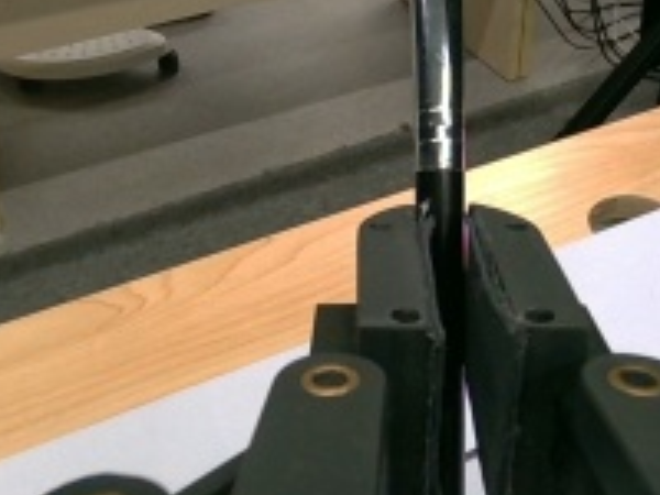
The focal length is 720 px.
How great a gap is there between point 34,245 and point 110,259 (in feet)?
0.528

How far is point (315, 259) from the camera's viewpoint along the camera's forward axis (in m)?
0.377

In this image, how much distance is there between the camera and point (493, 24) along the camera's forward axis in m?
1.672

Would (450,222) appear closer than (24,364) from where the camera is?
Yes

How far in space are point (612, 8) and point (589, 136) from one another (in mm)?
1521

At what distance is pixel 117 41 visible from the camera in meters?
1.717

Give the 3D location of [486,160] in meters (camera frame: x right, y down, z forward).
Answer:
(0.331, -0.184, 1.488)

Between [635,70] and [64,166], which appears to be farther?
[64,166]

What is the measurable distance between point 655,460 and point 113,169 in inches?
61.77

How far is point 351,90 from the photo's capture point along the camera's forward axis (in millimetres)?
1704

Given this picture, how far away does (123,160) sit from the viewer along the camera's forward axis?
1565 millimetres

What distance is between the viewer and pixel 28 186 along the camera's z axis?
1.519 m

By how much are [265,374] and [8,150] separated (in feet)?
5.012

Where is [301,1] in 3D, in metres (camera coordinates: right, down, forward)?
(-0.081, -0.731, 2.115)

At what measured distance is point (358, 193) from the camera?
1.414 meters

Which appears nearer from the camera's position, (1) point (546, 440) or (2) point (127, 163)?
(1) point (546, 440)

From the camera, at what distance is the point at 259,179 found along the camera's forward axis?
4.836 ft

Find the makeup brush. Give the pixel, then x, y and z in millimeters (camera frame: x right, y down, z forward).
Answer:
(433, 80), at (13, -21, 90)
